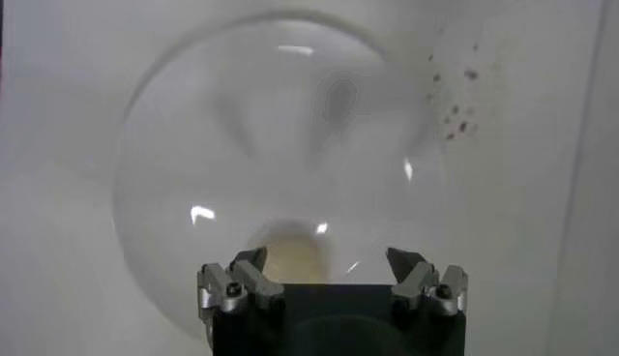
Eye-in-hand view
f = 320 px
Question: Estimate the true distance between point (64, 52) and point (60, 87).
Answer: About 3.1 centimeters apart.

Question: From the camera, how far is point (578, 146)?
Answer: About 36.7 centimeters.

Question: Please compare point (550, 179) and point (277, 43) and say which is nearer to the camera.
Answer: Point (277, 43) is closer.

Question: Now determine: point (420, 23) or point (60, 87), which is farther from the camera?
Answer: Point (420, 23) is further away.

